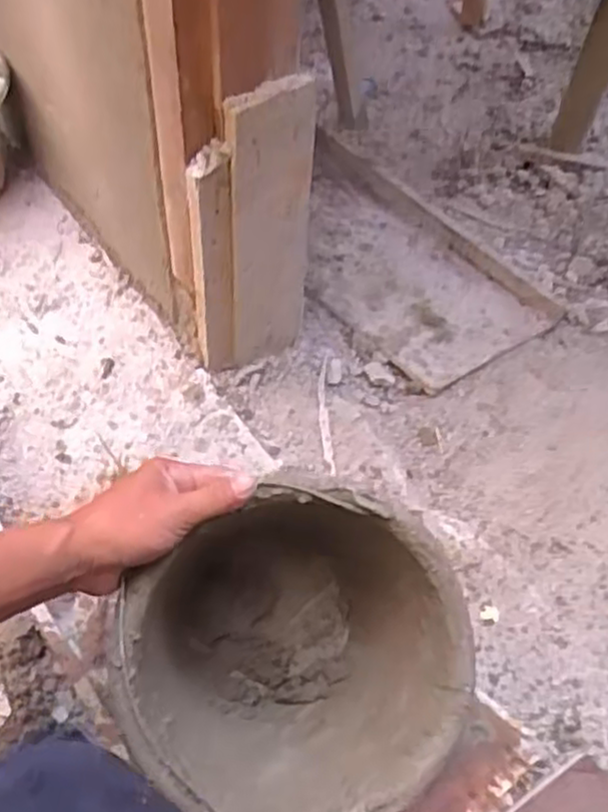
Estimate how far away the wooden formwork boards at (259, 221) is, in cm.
79.4
